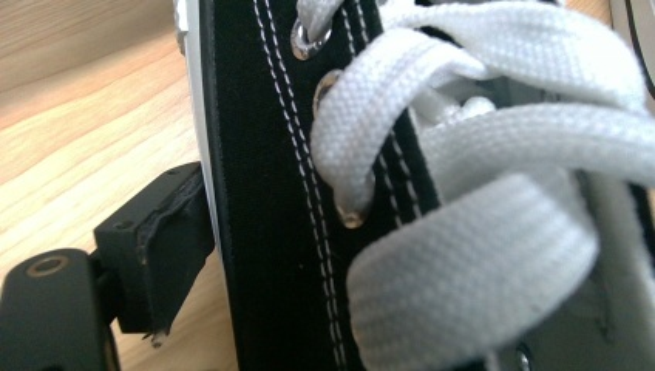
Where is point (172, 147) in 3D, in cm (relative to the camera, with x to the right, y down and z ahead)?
(-6.6, -1.6, 14.2)

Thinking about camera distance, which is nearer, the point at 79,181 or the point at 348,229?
the point at 348,229

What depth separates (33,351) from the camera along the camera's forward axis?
0.155 feet

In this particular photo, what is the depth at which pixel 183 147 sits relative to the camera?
0.14 metres

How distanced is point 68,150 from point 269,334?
0.382ft

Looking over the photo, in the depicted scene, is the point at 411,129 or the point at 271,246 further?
the point at 271,246

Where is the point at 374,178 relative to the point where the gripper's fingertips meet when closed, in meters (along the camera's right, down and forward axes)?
(0.003, 0.003, -0.050)

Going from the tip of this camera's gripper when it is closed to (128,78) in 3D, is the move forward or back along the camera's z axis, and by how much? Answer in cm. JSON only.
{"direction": "forward", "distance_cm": 3.4}

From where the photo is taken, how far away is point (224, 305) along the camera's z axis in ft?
0.45

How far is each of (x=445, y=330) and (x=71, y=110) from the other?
158 mm

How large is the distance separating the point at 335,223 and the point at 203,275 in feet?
0.30

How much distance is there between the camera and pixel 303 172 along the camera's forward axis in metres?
0.07

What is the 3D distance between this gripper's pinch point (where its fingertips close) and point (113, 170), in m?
0.10

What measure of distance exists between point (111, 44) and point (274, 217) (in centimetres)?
12.5

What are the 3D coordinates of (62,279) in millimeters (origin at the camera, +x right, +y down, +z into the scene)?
(-49, 17, 61)

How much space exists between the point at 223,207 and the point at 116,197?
82 mm

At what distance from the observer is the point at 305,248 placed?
7.2 centimetres

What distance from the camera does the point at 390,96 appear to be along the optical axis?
56 mm

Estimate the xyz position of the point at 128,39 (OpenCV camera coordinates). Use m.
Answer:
(-0.086, -0.063, 0.144)

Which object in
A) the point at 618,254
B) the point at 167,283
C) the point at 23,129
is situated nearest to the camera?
the point at 618,254

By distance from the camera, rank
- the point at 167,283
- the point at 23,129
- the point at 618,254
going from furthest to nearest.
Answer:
the point at 23,129, the point at 167,283, the point at 618,254

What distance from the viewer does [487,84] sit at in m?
0.06

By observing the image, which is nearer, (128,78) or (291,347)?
(291,347)

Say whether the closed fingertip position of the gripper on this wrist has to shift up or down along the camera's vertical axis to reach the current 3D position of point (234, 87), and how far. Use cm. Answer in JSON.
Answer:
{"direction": "up", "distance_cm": 1.7}

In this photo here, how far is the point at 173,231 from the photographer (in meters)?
0.08

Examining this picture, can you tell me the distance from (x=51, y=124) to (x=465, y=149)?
0.15m

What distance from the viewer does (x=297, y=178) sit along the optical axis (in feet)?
0.24
